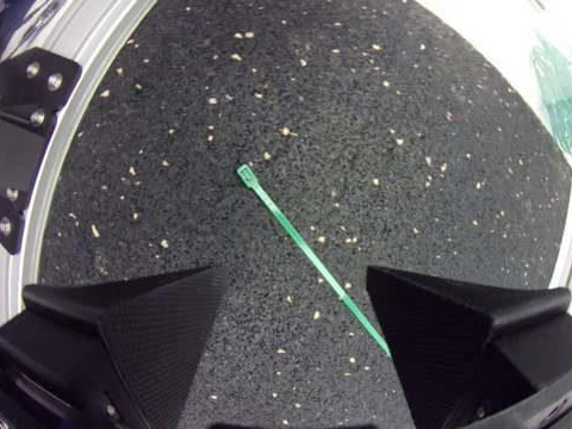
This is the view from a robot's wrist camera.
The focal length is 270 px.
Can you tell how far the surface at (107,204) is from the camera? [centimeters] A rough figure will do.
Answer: approximately 17 centimeters
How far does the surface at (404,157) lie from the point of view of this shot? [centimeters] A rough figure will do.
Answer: approximately 20 centimeters
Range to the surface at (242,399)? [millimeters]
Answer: approximately 193 millimeters
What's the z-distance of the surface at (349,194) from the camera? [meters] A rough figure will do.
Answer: approximately 0.19 meters
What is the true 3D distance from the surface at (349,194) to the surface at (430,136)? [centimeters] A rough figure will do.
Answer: approximately 9 centimeters
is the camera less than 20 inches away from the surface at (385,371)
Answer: yes
